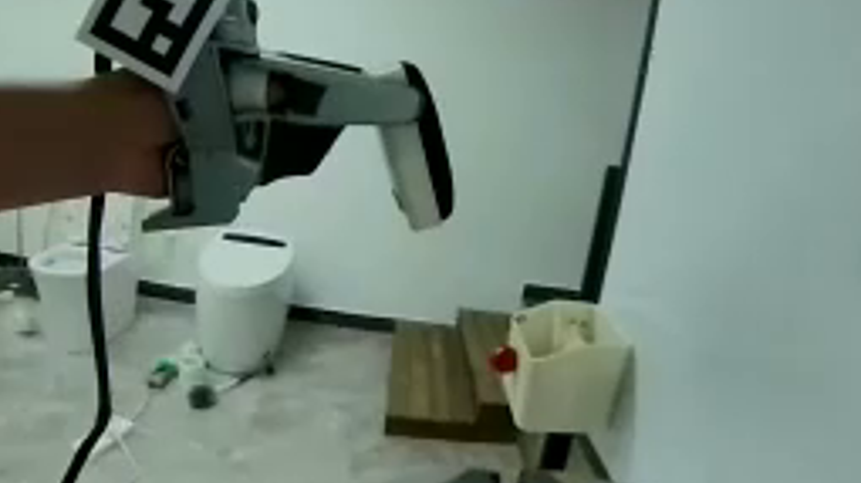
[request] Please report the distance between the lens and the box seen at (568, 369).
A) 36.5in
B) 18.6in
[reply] B) 18.6in
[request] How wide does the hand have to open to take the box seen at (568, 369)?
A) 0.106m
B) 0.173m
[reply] A) 0.106m
